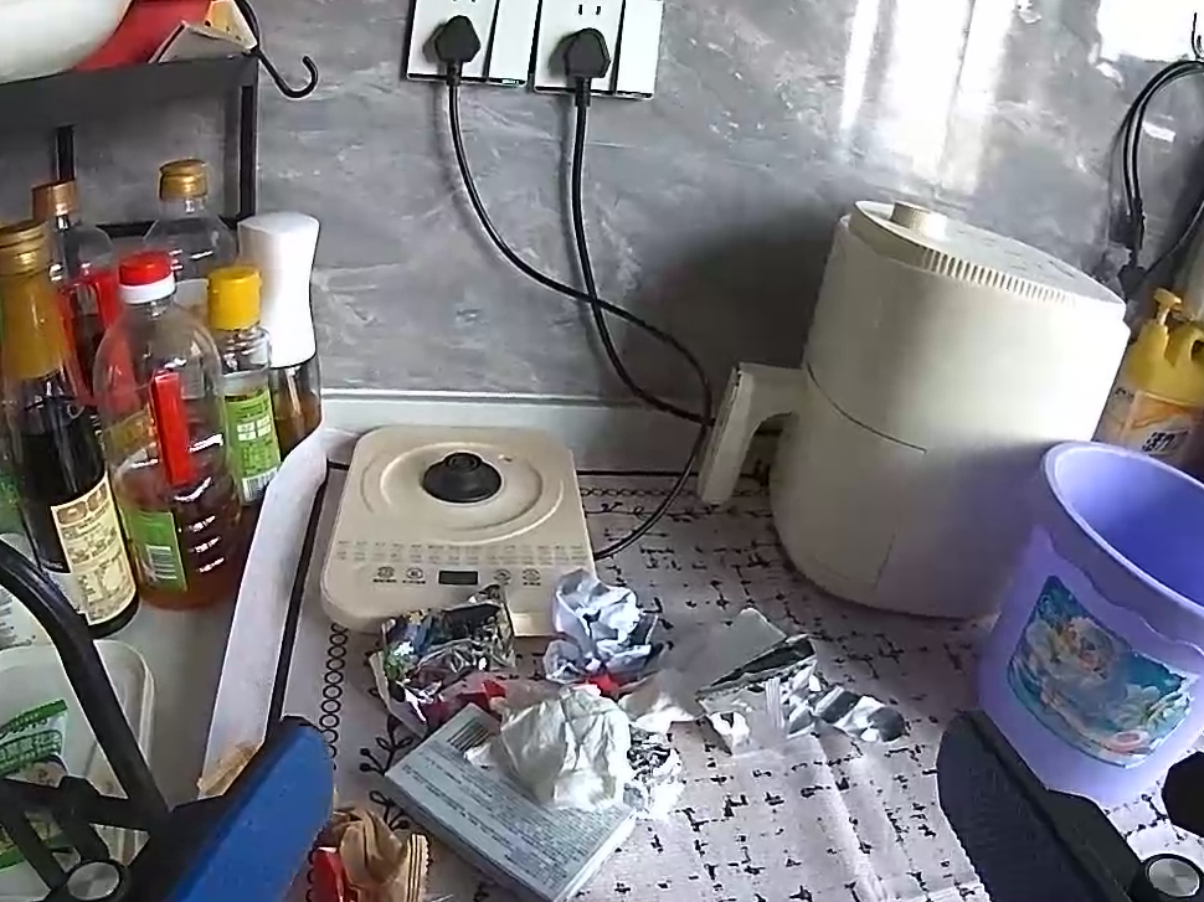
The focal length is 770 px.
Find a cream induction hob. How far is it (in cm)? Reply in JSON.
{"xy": [447, 521], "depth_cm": 49.9}
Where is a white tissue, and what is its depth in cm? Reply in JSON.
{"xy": [565, 751], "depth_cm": 33.3}
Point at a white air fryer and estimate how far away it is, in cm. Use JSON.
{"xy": [943, 422], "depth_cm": 43.3}
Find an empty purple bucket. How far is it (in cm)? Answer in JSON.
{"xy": [1142, 620], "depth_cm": 30.9}
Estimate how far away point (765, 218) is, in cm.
56.8
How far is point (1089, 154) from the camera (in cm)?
56.8
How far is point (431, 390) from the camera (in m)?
0.599
